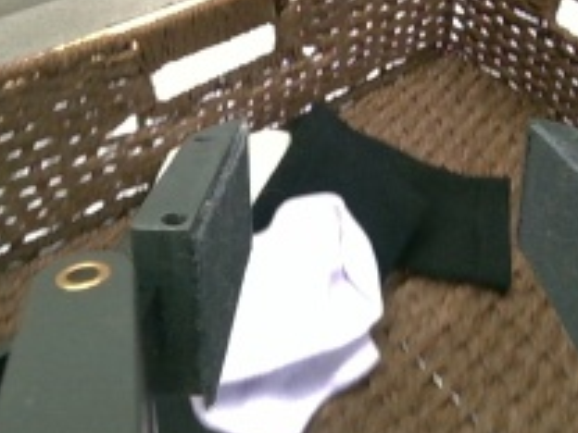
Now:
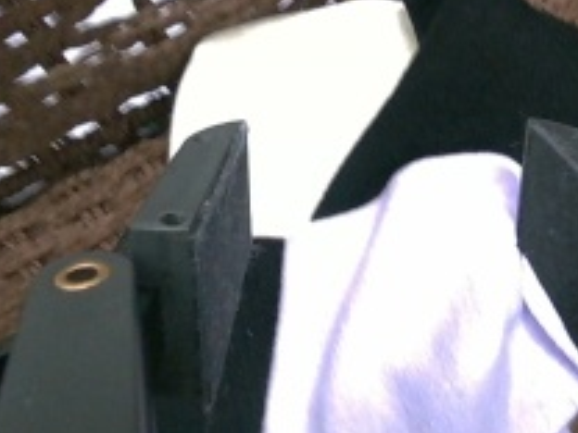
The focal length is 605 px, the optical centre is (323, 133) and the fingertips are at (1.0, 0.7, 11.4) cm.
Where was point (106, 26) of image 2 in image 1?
[122, 136]
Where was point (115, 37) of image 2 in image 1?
[125, 143]
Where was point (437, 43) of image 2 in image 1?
[298, 140]
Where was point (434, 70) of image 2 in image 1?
[297, 153]
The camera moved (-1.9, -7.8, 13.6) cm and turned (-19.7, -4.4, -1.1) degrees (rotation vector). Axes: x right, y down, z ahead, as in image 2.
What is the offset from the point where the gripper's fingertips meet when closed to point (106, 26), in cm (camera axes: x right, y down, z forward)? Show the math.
In image 1: (122, 136)
Lens distortion: small
Without the rotation = (122, 136) rotated by (19.7, 4.4, 1.1) degrees = (164, -82)
Disparity in y = -82 − 26 = -108 px
Pixels from centre = -82 − 133 = -215 px
Depth = (focal length × move down − pixels from centre × move ahead) ÷ disparity = (605 × (-7.8) − (-215) × 13.6) ÷ (-108) = (-4719 − (-2924)) ÷ (-108) = -1795 ÷ (-108) = 16.6 cm
Right of the camera = (x − centre x) × depth ÷ focal length = (106 − 323) × 16.6 ÷ 605 = -6.0 cm
Down from the camera = (y − centre y) × depth ÷ focal length = (26 − 133) × 16.6 ÷ 605 = -2.9 cm
From the fingertips = (right, down, depth) − fingertips = (-6.0, -2.9, 16.6) − (1.0, 0.7, 11.4) = (-7.0, -3.6, 5.2) cm
Between the fingers? no
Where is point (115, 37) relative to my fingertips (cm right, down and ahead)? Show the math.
In image 1: (125, 143)
Lens distortion: small
Without the rotation = (125, 143) rotated by (19.7, 4.4, 1.1) degrees = (168, -74)
Disparity in y = -74 − 37 = -111 px
Pixels from centre = -74 − 133 = -207 px
Depth = (focal length × move down − pixels from centre × move ahead) ÷ disparity = (605 × (-7.8) − (-207) × 13.6) ÷ (-111) = (-4719 − (-2815.2)) ÷ (-111) = -1903.8 ÷ (-111) = 17.2 cm
Right of the camera = (x − centre x) × depth ÷ focal length = (115 − 323) × 17.2 ÷ 605 = -5.9 cm
Down from the camera = (y − centre y) × depth ÷ focal length = (37 − 133) × 17.2 ÷ 605 = -2.7 cm
From the fingertips = (right, down, depth) − fingertips = (-5.9, -2.7, 17.2) − (1.0, 0.7, 11.4) = (-6.9, -3.4, 5.8) cm
Between the fingers? no
